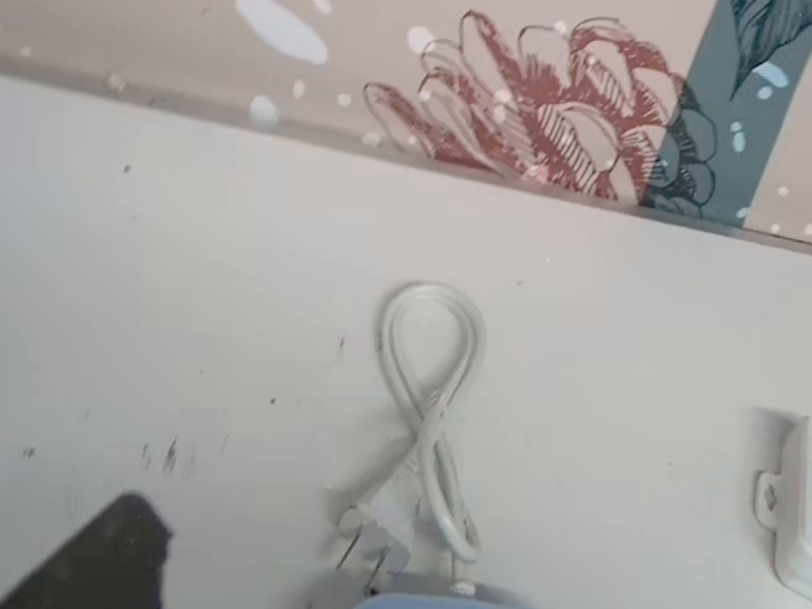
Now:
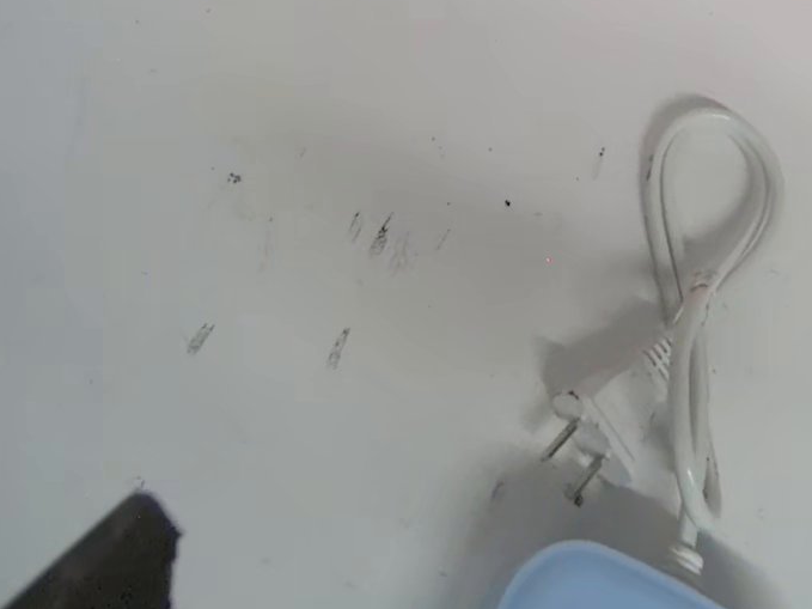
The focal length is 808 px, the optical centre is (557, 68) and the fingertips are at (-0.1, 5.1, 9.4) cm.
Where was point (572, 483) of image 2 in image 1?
[365, 583]
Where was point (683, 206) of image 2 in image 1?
[414, 362]
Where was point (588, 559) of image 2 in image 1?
[384, 605]
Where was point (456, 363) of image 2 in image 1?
[253, 529]
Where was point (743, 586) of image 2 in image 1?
[508, 599]
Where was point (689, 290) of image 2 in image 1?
[427, 412]
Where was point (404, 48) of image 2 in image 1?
[161, 312]
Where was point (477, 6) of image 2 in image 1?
[217, 265]
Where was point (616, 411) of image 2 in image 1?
[388, 511]
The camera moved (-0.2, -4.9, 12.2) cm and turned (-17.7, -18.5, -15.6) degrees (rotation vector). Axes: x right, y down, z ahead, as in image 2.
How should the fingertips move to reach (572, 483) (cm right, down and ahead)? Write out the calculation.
In image 1: (365, 583)
Lens distortion: small
With the camera's turn undone = (365, 583) rotated by (17.7, 18.5, 15.6) degrees = (556, 245)
Shift in y = 245 − 483 = -238 px
Pixels from centre = 245 − 68 = 177 px
Depth = (focal length × move down − pixels from centre × move ahead) ÷ shift = (808 × (-4.9) − 177 × 12.2) ÷ (-238) = (-3959.2 − 2159.4) ÷ (-238) = -6118.6 ÷ (-238) = 25.7 cm
Right of the camera ≈ 0.5 cm
Down from the camera ≈ 12.4 cm
Offset = (right, down, depth) − fingertips = (0.5, 12.4, 25.7) − (-0.1, 5.1, 9.4) = (0.6, 7.3, 16.3) cm
Between the fingers? no
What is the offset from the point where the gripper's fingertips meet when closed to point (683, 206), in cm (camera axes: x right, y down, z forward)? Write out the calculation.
In image 1: (414, 362)
Lens distortion: small, but non-square pixels can throw off triangulation
Depth by eye ≈ 31.7 cm
Right of the camera ≈ 5.0 cm
Down from the camera ≈ 5.0 cm
Offset = (right, down, depth) − fingertips = (5.0, 5.0, 31.7) − (-0.1, 5.1, 9.4) = (5.1, -0.1, 22.3) cm
Between the fingers? no
